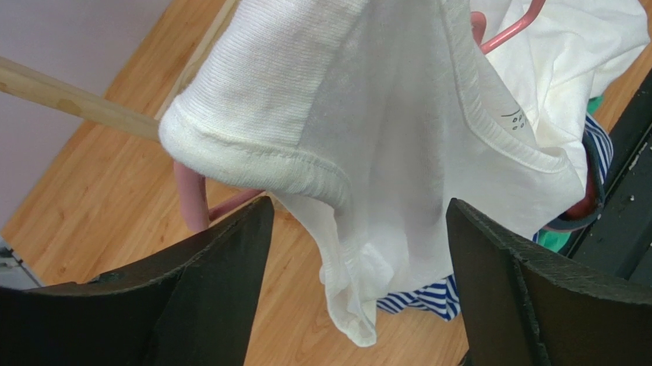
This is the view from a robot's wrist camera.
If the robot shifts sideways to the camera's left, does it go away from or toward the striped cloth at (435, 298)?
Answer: Away from
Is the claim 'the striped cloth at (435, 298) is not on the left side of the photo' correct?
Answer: Yes
